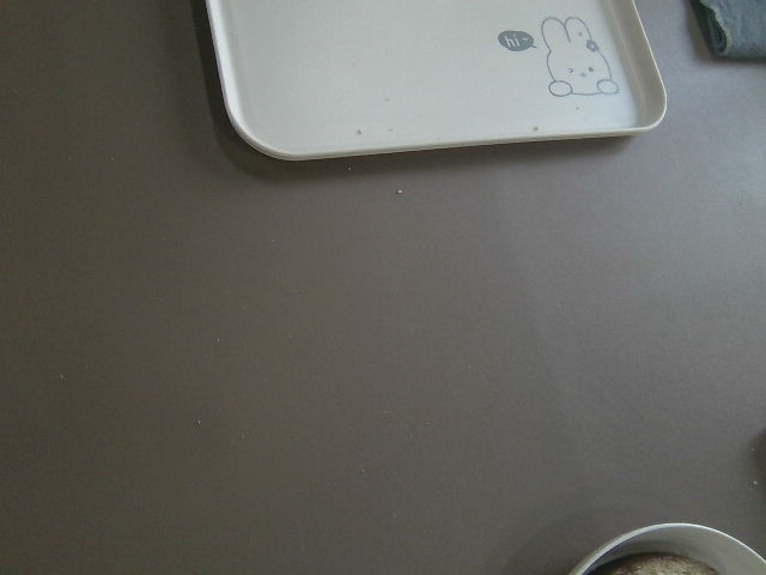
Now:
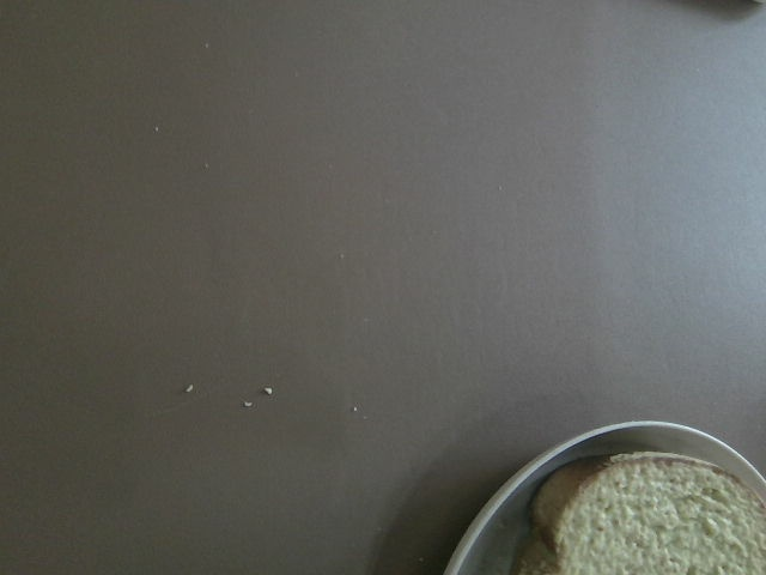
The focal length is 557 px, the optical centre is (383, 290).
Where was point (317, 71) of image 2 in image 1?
[305, 328]
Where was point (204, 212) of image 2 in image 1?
[250, 477]
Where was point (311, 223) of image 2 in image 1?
[332, 453]
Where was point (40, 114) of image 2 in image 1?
[109, 446]
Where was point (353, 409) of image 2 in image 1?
out of view
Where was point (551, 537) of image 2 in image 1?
out of view
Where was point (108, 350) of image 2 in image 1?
out of view
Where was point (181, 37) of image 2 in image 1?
[197, 343]
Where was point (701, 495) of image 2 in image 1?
out of view
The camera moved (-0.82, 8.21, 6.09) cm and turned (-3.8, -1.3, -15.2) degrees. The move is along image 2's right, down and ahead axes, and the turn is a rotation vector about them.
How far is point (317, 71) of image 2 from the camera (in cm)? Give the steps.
Match in image 1: (305, 328)
Lens distortion: small
Without the rotation = (305, 328) rotated by (3.8, 1.3, 15.2) degrees = (315, 271)
Disparity in y = 271 - 71 = 200 px
Pixels from centre = 271 - 290 = -19 px
Depth = (focal length * move down - pixels from centre * move ahead) / disparity = (557 * 8.21 - (-19) * 6.09) / 200 = (4572.97 - (-115.71)) / 200 = 4688.68 / 200 = 23.4 cm
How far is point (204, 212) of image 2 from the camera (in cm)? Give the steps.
Match in image 1: (250, 477)
Lens distortion: small
Without the rotation = (250, 477) rotated by (3.8, 1.3, 15.2) degrees = (227, 398)
Disparity in y = 398 - 212 = 186 px
Pixels from centre = 398 - 290 = 108 px
Depth = (focal length * move down - pixels from centre * move ahead) / disparity = (557 * 8.21 - 108 * 6.09) / 186 = (4572.97 - 657.72) / 186 = 3915.25 / 186 = 21.0 cm
